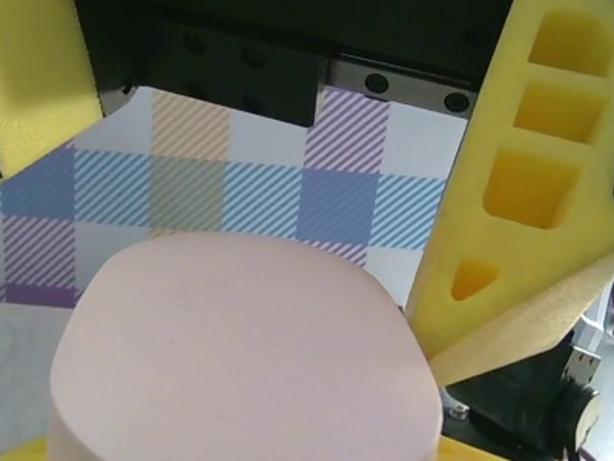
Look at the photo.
the point at (x=518, y=134) depth from viewpoint - 8.5 centimeters
the point at (x=16, y=186) depth from viewpoint - 67.2 centimeters
the point at (x=20, y=122) depth from viewpoint - 11.5 centimeters
the point at (x=168, y=351) depth from viewpoint - 6.4 centimeters
the point at (x=404, y=325) depth from viewpoint - 7.7 centimeters
the point at (x=484, y=280) depth from viewpoint - 8.1 centimeters
camera-to-point at (x=448, y=159) distance - 70.8 centimeters
